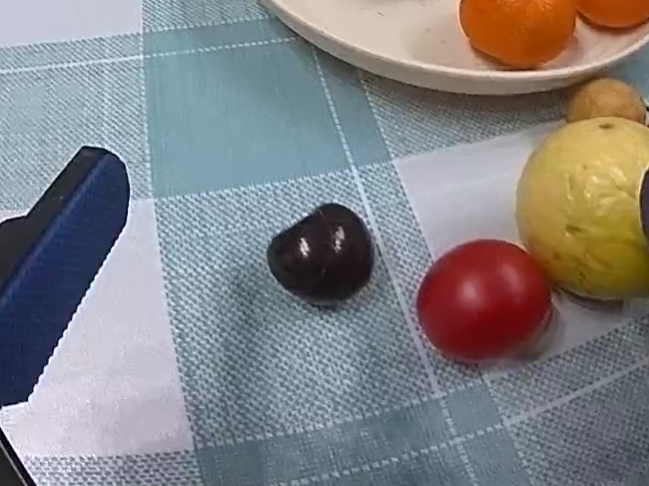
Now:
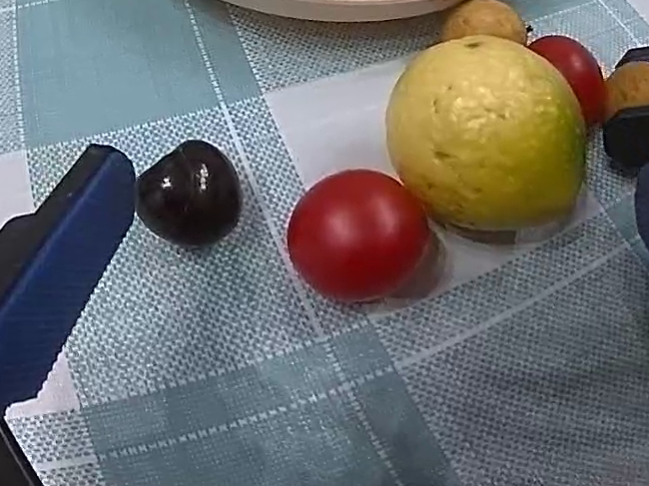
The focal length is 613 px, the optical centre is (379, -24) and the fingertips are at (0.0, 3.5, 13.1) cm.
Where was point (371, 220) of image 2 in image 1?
[498, 288]
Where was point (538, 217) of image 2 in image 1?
out of view
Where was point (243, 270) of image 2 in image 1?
[367, 328]
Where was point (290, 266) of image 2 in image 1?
[412, 327]
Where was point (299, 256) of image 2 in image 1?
[425, 318]
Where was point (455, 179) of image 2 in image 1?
[583, 251]
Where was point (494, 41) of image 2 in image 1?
[623, 122]
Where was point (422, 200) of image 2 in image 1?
[546, 269]
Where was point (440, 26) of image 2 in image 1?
[565, 103]
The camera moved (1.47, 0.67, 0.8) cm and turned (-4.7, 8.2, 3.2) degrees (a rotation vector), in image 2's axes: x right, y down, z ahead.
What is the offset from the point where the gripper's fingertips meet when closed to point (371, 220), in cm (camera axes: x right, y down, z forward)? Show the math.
Match in image 1: (498, 288)
Lens distortion: too large to triangulate
Depth ≈ 12.3 cm
Right of the camera ≈ -0.2 cm
Down from the camera ≈ 5.2 cm
Offset = (right, down, depth) − fingertips = (-0.2, 5.2, 12.3) − (0.0, 3.5, 13.1) = (-0.2, 1.7, -0.8) cm
Would closing now pinch that exact spot? maybe
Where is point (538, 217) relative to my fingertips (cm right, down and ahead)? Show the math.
Match in image 1: out of view, so can't triangulate
Depth ≈ 13.2 cm
Right of the camera ≈ 3.7 cm
Down from the camera ≈ 5.6 cm
Offset = (right, down, depth) − fingertips = (3.7, 5.6, 13.2) − (0.0, 3.5, 13.1) = (3.7, 2.1, 0.1) cm
Would closing now pinch that exact spot? no
